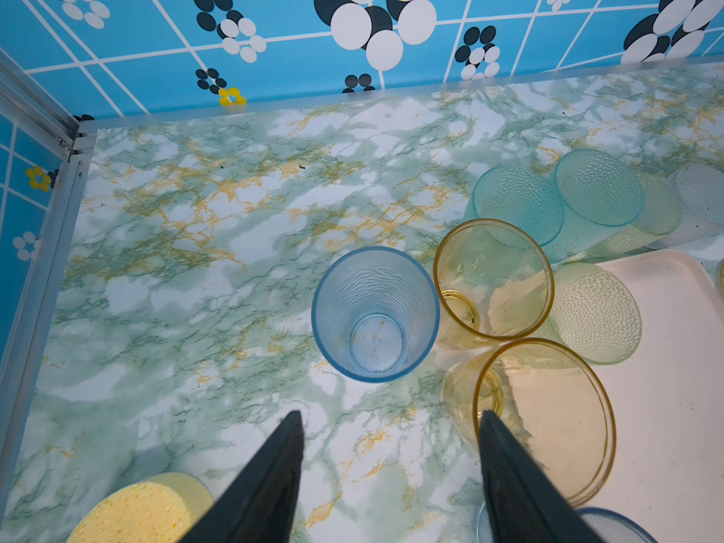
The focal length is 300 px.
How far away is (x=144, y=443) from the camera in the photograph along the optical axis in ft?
1.023

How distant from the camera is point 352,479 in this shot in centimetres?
29.1

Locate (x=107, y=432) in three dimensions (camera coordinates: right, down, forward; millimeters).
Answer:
(-234, 138, 317)

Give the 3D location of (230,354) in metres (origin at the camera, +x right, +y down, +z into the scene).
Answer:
(-0.134, 0.078, 0.334)

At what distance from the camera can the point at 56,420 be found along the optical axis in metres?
0.323

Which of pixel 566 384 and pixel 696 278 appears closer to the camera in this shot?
pixel 566 384

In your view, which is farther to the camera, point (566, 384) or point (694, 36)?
point (694, 36)

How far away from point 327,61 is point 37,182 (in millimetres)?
424

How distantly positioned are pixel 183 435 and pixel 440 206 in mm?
355

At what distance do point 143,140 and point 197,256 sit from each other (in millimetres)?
195

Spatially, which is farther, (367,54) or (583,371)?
(367,54)

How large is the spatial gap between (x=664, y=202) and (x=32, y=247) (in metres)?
0.748

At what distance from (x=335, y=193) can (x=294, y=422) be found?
0.334 meters

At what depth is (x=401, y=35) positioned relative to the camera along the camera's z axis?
16.28 inches

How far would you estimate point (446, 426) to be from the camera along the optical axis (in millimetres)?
299

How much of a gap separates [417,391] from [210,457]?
7.92 inches

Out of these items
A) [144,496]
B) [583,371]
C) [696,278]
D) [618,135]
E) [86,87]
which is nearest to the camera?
[583,371]

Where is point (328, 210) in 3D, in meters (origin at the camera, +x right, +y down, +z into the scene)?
(-0.039, -0.074, 0.386)

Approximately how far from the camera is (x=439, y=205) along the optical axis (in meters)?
0.381

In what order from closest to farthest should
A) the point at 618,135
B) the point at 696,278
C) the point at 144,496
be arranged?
the point at 144,496, the point at 696,278, the point at 618,135

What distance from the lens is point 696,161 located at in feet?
1.271

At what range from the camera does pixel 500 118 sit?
1.393ft

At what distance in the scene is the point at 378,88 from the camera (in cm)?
48.2
